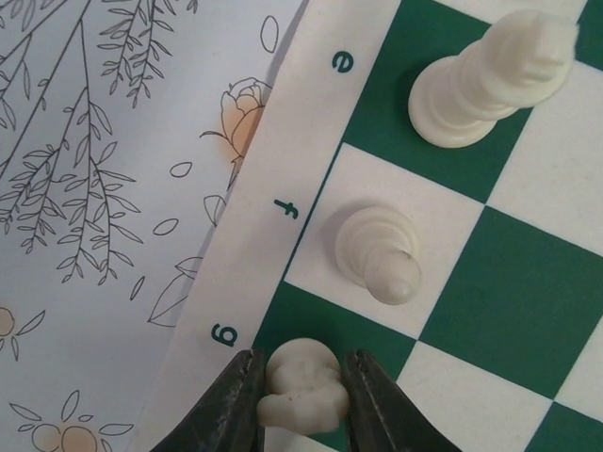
Q1. Can you tell how far pixel [37, 232] is from the camera?
A. 17.7 centimetres B. 10.9 centimetres C. 28.7 centimetres D. 46.7 centimetres
A1. B.

Q2. what is distance of pixel [511, 379] to the camera
A. 10.2 centimetres B. 16.9 centimetres
A2. A.

Q3. what depth is pixel [291, 27] at
A. 19.0 centimetres B. 9.6 centimetres C. 13.5 centimetres D. 6.9 centimetres
A3. B.

Q4. In this image, is pixel [255, 202] over 7.9 centimetres away from the camera?
A. Yes B. No
A4. A.

Q5. Work out how far pixel [511, 379] is from pixel [570, 95].
A. 2.2 centimetres B. 3.9 centimetres C. 6.9 centimetres
A5. C.

Q6. Let me know the depth of pixel [570, 95].
A. 4.8 centimetres B. 17.6 centimetres C. 9.2 centimetres
A6. C.

Q7. Where along the depth axis is pixel [565, 226], counting from the camera?
A. 40.6 centimetres B. 19.8 centimetres C. 9.6 centimetres
A7. C.

Q8. Please give distance of pixel [565, 226] from pixel [300, 356].
A. 7.0 centimetres B. 12.4 centimetres
A8. A.

